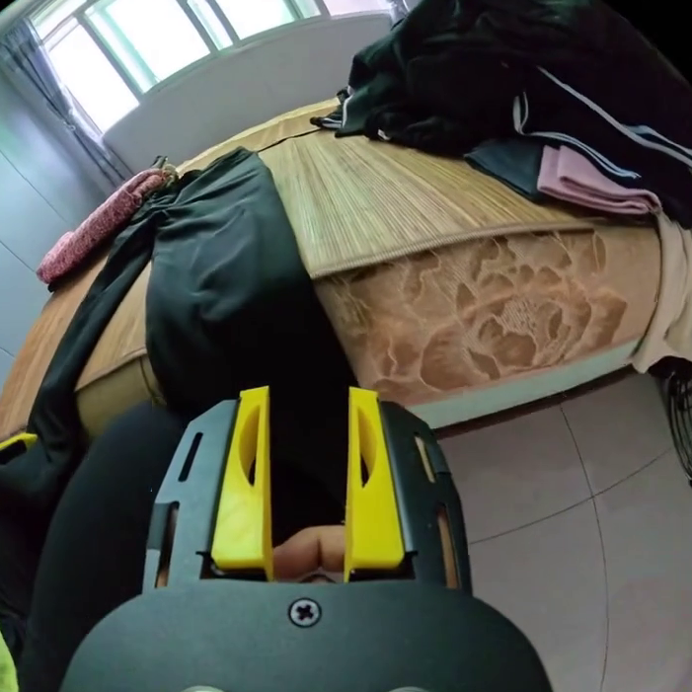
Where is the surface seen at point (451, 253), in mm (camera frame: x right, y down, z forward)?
(88, -79, 221)

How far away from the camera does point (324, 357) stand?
0.777 ft

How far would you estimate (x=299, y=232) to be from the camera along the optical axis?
289 mm

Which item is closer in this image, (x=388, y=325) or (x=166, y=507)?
(x=166, y=507)

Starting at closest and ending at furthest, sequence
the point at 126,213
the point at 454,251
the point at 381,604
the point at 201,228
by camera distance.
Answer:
the point at 381,604
the point at 454,251
the point at 201,228
the point at 126,213

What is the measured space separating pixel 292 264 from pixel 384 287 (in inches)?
3.23

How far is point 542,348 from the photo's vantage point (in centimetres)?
25.2

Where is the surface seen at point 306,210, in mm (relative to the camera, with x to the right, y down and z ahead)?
(-44, -168, 323)

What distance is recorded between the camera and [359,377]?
9.94 inches

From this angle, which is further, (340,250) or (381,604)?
(340,250)

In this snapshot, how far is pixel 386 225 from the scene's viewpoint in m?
0.255

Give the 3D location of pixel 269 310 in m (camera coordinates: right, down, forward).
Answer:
(-0.063, -0.031, 0.227)

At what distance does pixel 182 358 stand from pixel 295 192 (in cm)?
28.9

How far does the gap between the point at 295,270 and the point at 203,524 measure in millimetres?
209

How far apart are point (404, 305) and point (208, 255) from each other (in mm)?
229

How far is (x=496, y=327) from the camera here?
23.8cm

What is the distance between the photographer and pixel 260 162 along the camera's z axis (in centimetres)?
51.1

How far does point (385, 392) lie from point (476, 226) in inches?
6.88

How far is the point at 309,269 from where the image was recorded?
0.771 ft

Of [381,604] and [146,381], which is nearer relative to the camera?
[381,604]

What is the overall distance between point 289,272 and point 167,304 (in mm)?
138

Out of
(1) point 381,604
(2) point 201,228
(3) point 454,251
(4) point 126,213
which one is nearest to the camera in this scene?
(1) point 381,604

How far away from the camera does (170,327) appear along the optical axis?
0.237 m
